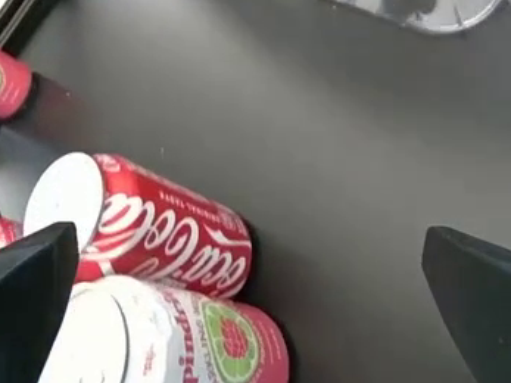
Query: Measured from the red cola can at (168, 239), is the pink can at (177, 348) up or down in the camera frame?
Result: down
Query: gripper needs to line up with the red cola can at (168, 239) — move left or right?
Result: left
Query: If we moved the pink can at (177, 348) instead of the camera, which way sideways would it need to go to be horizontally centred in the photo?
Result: right
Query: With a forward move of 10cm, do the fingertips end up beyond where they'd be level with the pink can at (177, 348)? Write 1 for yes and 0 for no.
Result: 1
